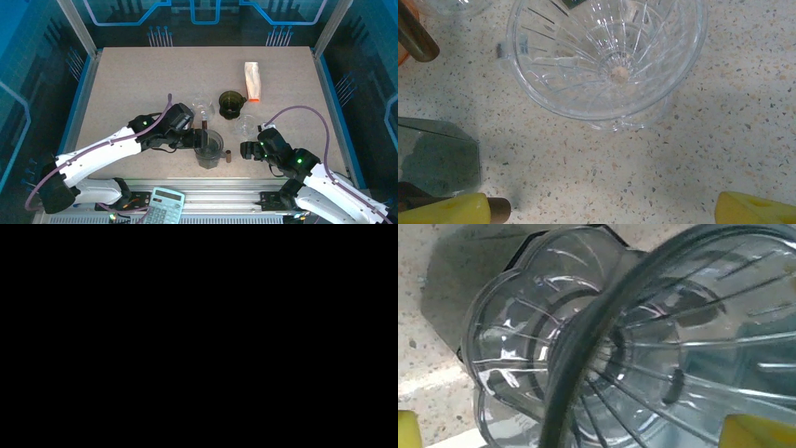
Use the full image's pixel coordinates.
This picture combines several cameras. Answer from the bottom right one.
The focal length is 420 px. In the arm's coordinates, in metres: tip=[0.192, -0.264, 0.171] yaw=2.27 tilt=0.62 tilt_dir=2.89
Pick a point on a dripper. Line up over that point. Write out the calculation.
Dripper: pixel (703, 368)
Spot straight below the gripper: (481, 362)
Gap right in the image ≈ 0.071 m
Gap up in the image ≈ -0.004 m
Image right, in the arm's axes = (cos(yaw), sin(yaw)) = (cos(2.27), sin(2.27)) = (-0.644, 0.765)
Image up, in the arm's axes = (-sin(yaw), cos(yaw)) = (-0.765, -0.644)
Move = gap right * image right + gap up * image up = 0.071 * (-0.644, 0.765) + (-0.004) * (-0.765, -0.644) = (-0.043, 0.057) m
New position = tip + move = (0.192, -0.264) + (-0.043, 0.057) = (0.149, -0.207) m
Length of the move = sqrt((-0.043)^2 + 0.057^2) = 0.071 m
Lined up to begin with (within 0.02 m)? 0.071 >= 0.02, so no
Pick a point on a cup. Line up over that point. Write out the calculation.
Cup: pixel (503, 368)
Spot straight below the gripper: (481, 362)
Gap right in the image ≈ 0.008 m
Gap up in the image ≈ -0.003 m
Image right, in the arm's axes = (cos(yaw), sin(yaw)) = (cos(2.27), sin(2.27)) = (-0.644, 0.765)
Image up, in the arm's axes = (-sin(yaw), cos(yaw)) = (-0.765, -0.644)
Move = gap right * image right + gap up * image up = 0.008 * (-0.644, 0.765) + (-0.003) * (-0.765, -0.644) = (-0.003, 0.008) m
New position = tip + move = (0.192, -0.264) + (-0.003, 0.008) = (0.189, -0.256) m
Length of the move = sqrt((-0.003)^2 + 0.008^2) = 0.009 m
Lined up to begin with (within 0.02 m)? 0.009 < 0.02, so yes
